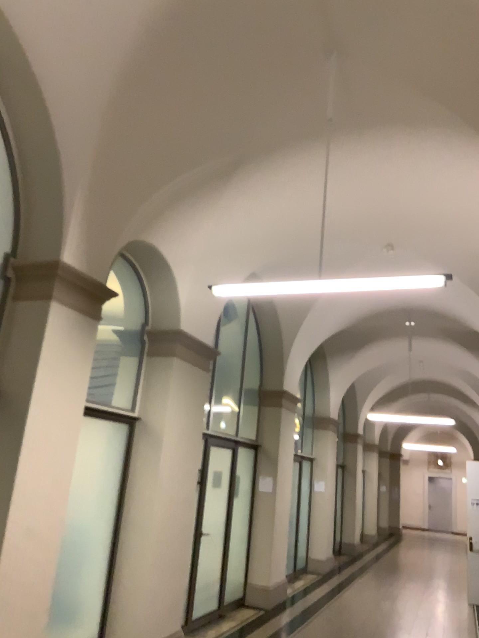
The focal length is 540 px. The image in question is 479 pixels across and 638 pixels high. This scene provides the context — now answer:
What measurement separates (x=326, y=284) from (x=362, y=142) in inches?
77.5

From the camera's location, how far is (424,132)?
173 inches

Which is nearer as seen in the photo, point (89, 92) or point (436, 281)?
point (436, 281)

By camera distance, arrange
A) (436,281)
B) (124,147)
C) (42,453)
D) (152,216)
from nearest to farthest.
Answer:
(436,281), (42,453), (124,147), (152,216)

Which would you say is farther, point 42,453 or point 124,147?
point 124,147

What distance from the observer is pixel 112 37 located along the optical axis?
3.41 metres

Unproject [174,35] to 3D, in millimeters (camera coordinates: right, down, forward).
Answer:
(-419, -1821, 3514)

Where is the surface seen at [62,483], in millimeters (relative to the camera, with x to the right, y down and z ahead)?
(-1169, 1138, 3555)

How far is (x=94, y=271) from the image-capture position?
396 cm

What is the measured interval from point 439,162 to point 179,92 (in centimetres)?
229

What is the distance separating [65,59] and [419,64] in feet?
7.91

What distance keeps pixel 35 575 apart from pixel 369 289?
109 inches

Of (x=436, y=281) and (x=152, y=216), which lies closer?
(x=436, y=281)

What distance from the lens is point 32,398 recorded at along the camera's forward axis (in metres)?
3.47

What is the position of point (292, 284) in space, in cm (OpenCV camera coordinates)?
(35, -18, 351)

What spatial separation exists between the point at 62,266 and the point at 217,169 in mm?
1752

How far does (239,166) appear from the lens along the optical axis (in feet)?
15.9

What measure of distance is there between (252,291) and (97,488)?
92.4 inches

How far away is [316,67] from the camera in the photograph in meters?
3.96

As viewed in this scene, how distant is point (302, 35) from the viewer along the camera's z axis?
3682 millimetres

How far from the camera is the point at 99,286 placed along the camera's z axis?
158 inches

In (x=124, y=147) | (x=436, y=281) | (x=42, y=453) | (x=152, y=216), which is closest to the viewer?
(x=436, y=281)

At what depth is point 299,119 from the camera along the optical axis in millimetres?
4508
